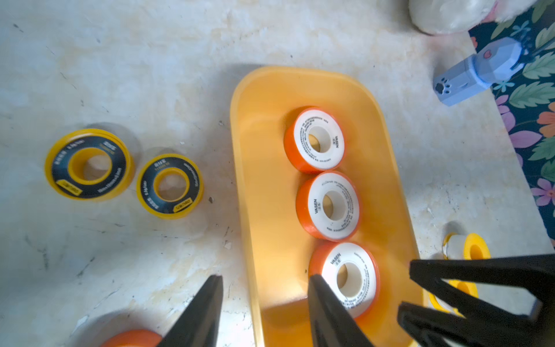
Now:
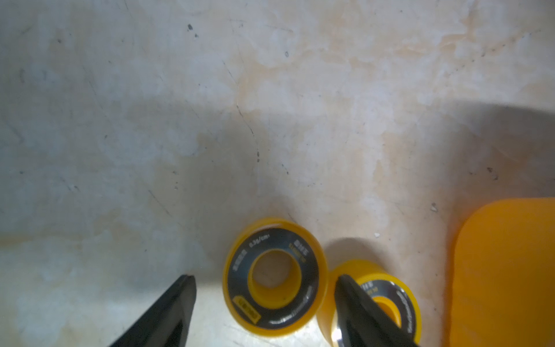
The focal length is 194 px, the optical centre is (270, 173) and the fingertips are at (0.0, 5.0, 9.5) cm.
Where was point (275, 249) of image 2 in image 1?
[89, 148]
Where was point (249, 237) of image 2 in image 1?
[67, 143]
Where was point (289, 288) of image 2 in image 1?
[106, 172]
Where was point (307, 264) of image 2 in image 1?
[115, 155]
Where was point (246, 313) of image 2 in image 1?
[69, 190]
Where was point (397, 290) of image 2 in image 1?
[184, 162]
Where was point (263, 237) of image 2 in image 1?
[79, 142]
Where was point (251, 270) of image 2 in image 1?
[70, 162]
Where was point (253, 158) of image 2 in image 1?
[78, 104]
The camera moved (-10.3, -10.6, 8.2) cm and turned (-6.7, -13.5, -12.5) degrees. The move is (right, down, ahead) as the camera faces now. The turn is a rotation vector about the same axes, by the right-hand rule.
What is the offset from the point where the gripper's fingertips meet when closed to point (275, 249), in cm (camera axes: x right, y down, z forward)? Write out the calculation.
Same point in image 1: (89, 148)
Lens distortion: small
Without the rotation = (89, 148) rotated by (6.7, 13.5, 12.5) degrees = (166, 101)
Parallax in y = 101 − 249 = -148 px
Pixels from centre = 101 − 173 = -72 px
Depth = (focal length × move down − pixels from centre × move ahead) ÷ parallax = (194 × (-10.6) − (-72) × 8.2) ÷ (-148) = (-2056.4 − (-590.4)) ÷ (-148) = -1466 ÷ (-148) = 9.9 cm
Right of the camera ≈ 0.3 cm
Down from the camera ≈ 3.6 cm
From the fingertips = (right, down, depth) − fingertips = (0.3, 3.6, 9.9) − (0.0, 5.0, 9.5) = (0.3, -1.4, 0.4) cm
Would the fingertips close on that exact spot? maybe
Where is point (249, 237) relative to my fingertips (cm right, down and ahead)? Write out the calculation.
Same point in image 1: (67, 143)
Lens distortion: small
Without the rotation = (67, 143) rotated by (6.7, 13.5, 12.5) degrees = (151, 94)
Parallax in y = 94 − 237 = -143 px
Pixels from centre = 94 − 173 = -79 px
Depth = (focal length × move down − pixels from centre × move ahead) ÷ parallax = (194 × (-10.6) − (-79) × 8.2) ÷ (-143) = (-2056.4 − (-647.8)) ÷ (-143) = -1408.6 ÷ (-143) = 9.9 cm
Right of the camera ≈ -1.0 cm
Down from the camera ≈ 3.0 cm
From the fingertips = (right, down, depth) − fingertips = (-1.0, 3.0, 9.9) − (0.0, 5.0, 9.5) = (-1.0, -2.0, 0.4) cm
Would the fingertips close on that exact spot? maybe
